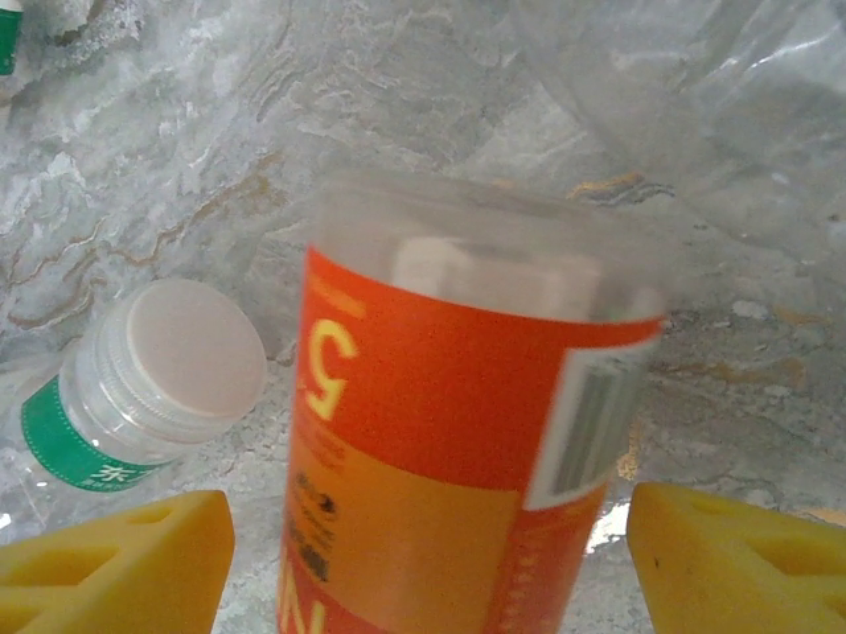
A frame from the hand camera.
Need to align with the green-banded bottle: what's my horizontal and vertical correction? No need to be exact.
0.06 m left, then 0.01 m up
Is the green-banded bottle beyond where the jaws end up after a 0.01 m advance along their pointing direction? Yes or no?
Yes
